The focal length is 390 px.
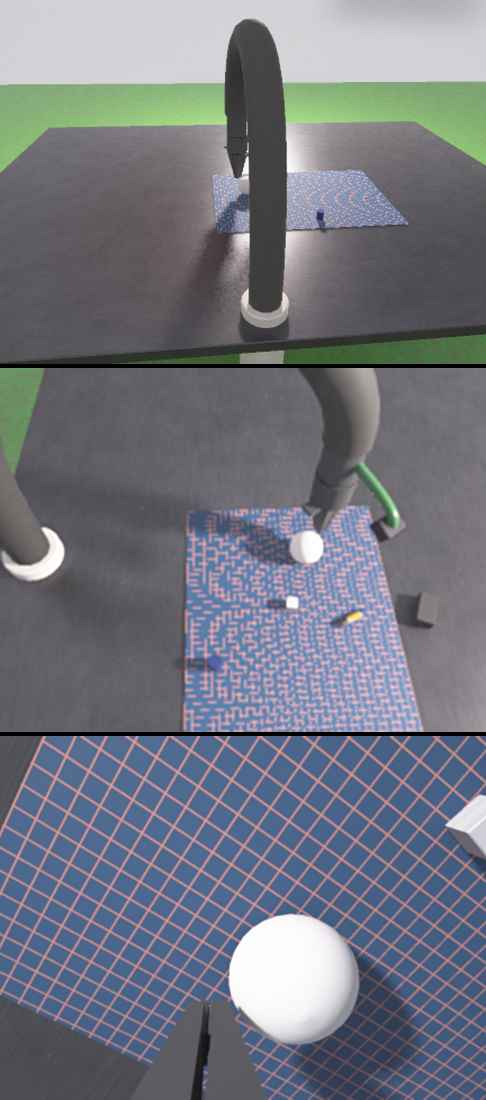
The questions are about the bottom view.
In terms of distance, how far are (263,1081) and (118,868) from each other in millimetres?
141

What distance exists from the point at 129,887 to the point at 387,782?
117mm

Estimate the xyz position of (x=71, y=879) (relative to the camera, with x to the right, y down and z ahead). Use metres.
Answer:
(-0.075, -0.017, 0.168)

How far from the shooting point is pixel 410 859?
0.171 meters

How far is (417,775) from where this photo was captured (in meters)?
0.157

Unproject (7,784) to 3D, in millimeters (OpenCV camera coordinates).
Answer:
(-95, -54, 155)

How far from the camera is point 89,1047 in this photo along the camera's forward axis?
0.208m

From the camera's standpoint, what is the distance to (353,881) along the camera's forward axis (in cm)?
17.4

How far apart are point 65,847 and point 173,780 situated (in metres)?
0.054

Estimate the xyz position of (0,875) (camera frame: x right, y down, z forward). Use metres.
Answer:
(-0.105, -0.019, 0.166)

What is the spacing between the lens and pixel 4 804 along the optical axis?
15.8 cm

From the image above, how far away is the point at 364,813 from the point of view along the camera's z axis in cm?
16.2

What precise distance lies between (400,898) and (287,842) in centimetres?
5.9

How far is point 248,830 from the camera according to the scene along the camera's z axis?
0.535 ft

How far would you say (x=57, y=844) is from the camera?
162mm

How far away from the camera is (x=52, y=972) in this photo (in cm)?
18.6

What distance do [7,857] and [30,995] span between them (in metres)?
0.070
